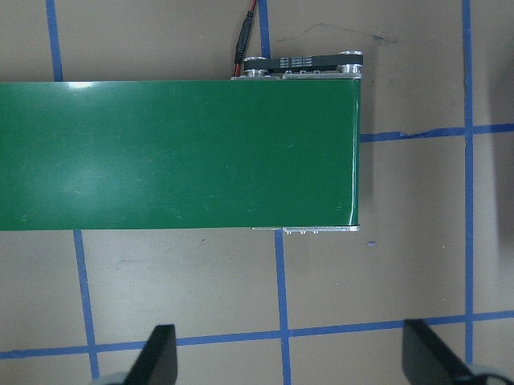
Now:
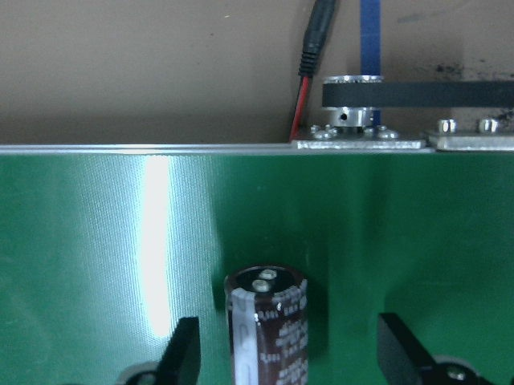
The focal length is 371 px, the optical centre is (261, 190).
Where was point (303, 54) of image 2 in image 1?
[236, 53]
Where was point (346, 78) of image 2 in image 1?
[252, 57]
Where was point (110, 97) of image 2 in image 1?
[142, 72]
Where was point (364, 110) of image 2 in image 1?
[260, 71]
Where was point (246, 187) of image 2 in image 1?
[214, 95]
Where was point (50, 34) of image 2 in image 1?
[113, 42]
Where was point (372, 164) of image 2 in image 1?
[261, 85]
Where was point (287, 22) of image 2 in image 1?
[228, 40]
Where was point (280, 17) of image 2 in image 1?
[225, 37]
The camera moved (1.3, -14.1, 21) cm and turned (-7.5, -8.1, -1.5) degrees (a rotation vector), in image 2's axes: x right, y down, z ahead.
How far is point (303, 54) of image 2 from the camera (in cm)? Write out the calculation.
Same point in image 1: (236, 53)
Lens distortion: small
Corrected for the turn = (236, 53) rotated by (7.5, 8.1, 1.5) degrees = (293, -6)
Parallax in y = -6 - 54 = -60 px
Pixels from centre = -6 - 190 = -196 px
Depth = (focal length * move down - pixels from centre * move ahead) / parallax = (371 * (-14.1) - (-196) * 21) / (-60) = (-5231.1 - (-4116)) / (-60) = -1115.1 / (-60) = 18.6 cm
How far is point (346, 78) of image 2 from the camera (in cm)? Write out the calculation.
Same point in image 1: (252, 57)
Lens distortion: small
Corrected for the turn = (252, 57) rotated by (7.5, 8.1, 1.5) degrees = (310, -2)
Parallax in y = -2 - 78 = -80 px
Pixels from centre = -2 - 190 = -192 px
Depth = (focal length * move down - pixels from centre * move ahead) / parallax = (371 * (-14.1) - (-192) * 21) / (-80) = (-5231.1 - (-4032)) / (-80) = -1199.1 / (-80) = 15.0 cm
